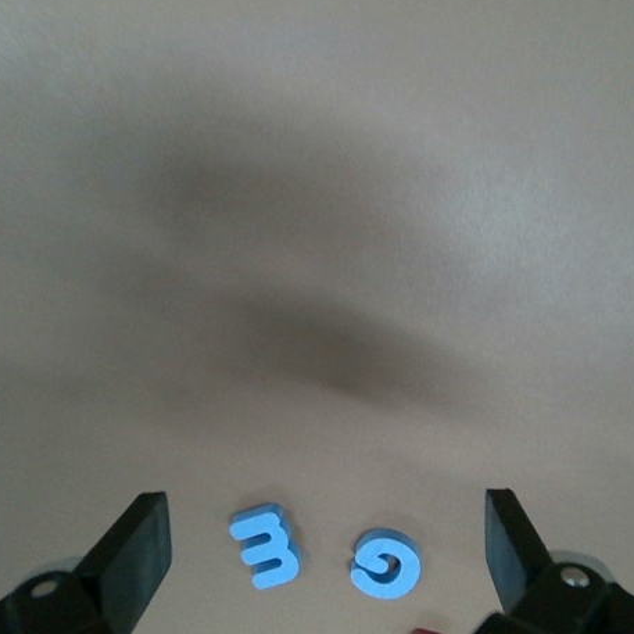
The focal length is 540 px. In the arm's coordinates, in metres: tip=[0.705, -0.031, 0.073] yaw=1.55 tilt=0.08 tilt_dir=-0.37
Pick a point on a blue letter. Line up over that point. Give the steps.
Blue letter: pixel (272, 554)
Where the gripper would land: (342, 406)
Gap right in the image ≈ -0.033 m
Gap up in the image ≈ -0.069 m
Image right, in the arm's axes = (cos(yaw), sin(yaw)) = (cos(1.55), sin(1.55)) = (0.021, 1.000)
Image up, in the arm's axes = (-sin(yaw), cos(yaw)) = (-1.000, 0.021)
Move = gap right × image right + gap up × image up = -0.033 × (0.021, 1.000) + (-0.069) × (-1.000, 0.021) = (0.068, -0.034) m
Goal = tip + move = (0.705, -0.031) + (0.068, -0.034) = (0.773, -0.065) m
Distance to move = √(0.068² + (-0.034)²) = 0.076 m
Lined up before the move (within 0.02 m)? 0.076 ≥ 0.02, so no
